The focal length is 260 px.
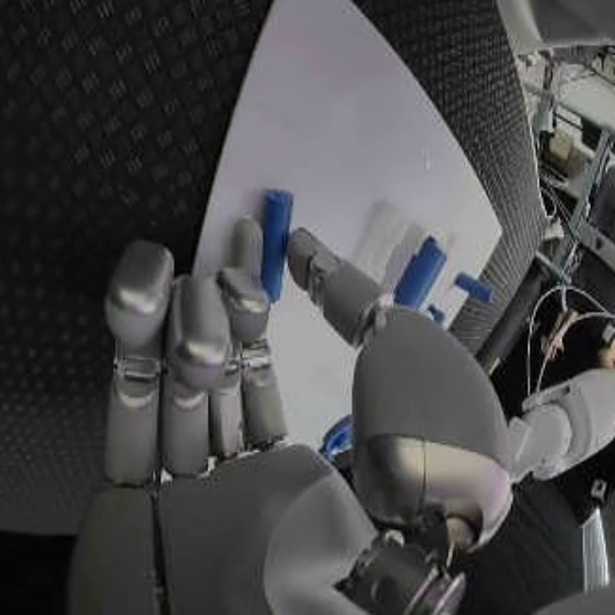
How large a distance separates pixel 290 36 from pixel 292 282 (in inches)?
4.48

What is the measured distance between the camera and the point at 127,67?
68 millimetres

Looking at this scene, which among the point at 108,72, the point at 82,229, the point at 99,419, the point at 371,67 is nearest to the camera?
the point at 108,72

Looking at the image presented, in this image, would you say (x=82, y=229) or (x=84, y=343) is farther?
(x=84, y=343)

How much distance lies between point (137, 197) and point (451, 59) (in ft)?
0.70

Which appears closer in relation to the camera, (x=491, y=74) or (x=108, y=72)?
(x=108, y=72)

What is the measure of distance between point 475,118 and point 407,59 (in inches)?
4.14

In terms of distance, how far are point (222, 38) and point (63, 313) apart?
13.8 centimetres

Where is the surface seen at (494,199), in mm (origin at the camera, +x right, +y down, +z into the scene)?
(238, -106, 264)

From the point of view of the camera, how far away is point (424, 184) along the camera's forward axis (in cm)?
18.2

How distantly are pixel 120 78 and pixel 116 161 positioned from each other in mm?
29

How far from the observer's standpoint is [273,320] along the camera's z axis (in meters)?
0.17

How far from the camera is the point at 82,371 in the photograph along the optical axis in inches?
4.82

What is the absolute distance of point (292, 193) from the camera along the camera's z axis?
0.426 ft

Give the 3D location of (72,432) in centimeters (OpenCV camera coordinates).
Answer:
(-18.2, 8.1, 13.9)

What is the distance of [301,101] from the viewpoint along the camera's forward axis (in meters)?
0.11

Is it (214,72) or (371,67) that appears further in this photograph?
(371,67)

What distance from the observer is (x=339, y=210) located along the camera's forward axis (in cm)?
15.5

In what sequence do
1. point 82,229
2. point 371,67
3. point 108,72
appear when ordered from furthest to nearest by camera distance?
point 371,67 → point 82,229 → point 108,72

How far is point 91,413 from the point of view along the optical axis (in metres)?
0.14

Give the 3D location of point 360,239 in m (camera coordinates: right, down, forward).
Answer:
(0.038, -0.038, 0.177)

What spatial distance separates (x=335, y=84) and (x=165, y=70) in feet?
0.27

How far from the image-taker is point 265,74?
0.09 meters
